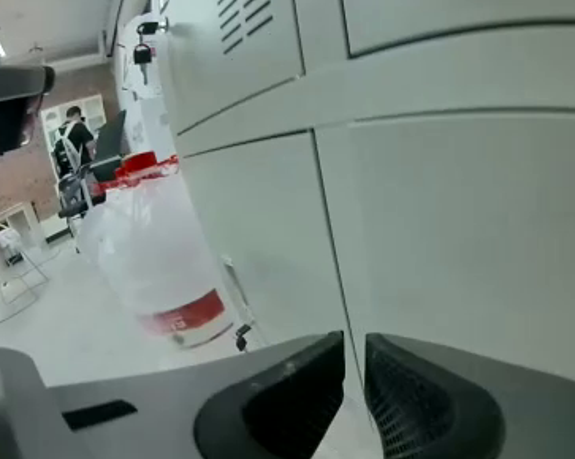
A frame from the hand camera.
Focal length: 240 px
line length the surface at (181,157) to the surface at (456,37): 37.4 cm
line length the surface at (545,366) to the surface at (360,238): 15.1 cm
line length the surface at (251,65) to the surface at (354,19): 10.0 cm
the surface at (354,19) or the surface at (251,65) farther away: the surface at (251,65)
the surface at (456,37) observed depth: 6.7 cm
